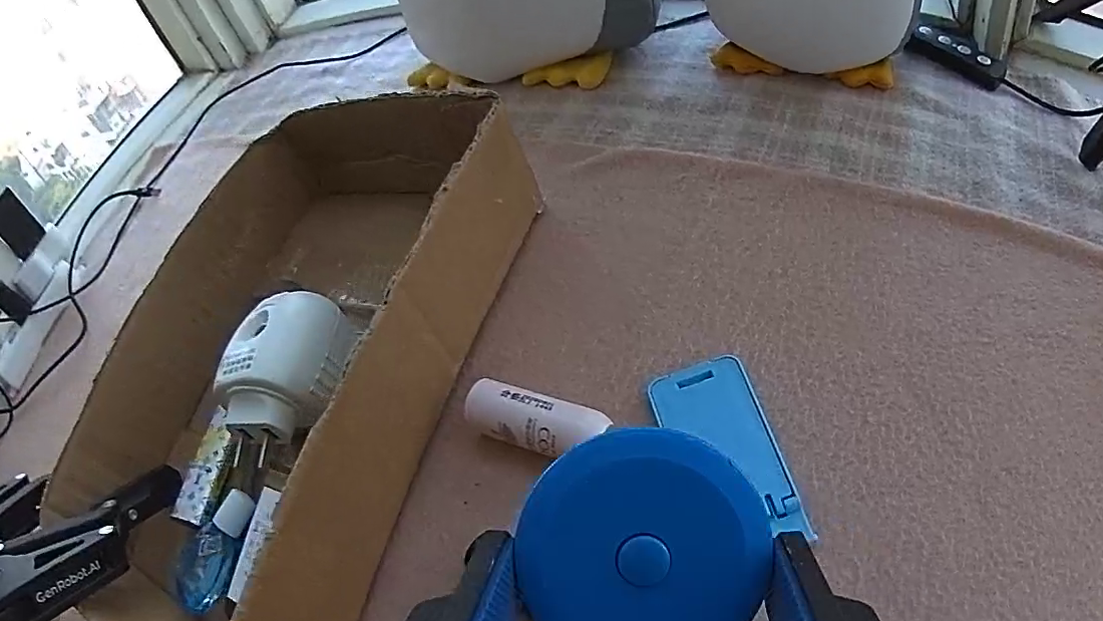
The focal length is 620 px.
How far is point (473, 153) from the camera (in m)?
0.219
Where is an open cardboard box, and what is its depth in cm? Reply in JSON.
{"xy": [398, 372], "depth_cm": 20.3}
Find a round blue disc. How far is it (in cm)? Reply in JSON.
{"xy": [639, 493], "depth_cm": 11.1}
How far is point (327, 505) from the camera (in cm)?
17.6
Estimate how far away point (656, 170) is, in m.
0.290
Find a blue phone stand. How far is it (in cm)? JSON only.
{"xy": [719, 397], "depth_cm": 22.0}
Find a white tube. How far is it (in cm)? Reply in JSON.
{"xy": [523, 409], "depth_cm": 21.4}
